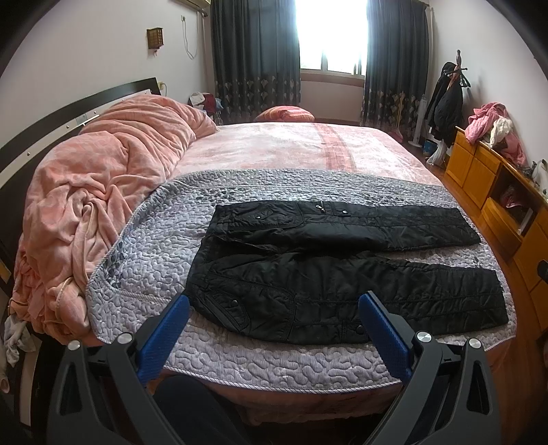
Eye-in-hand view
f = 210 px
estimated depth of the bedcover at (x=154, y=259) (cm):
52.3
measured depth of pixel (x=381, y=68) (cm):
214.0
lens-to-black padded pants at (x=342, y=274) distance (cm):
44.1
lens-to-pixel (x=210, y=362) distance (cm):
34.7
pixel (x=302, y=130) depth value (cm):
136.2
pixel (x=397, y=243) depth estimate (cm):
48.8
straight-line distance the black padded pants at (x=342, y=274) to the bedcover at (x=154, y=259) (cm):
49.4
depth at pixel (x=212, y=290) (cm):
43.3
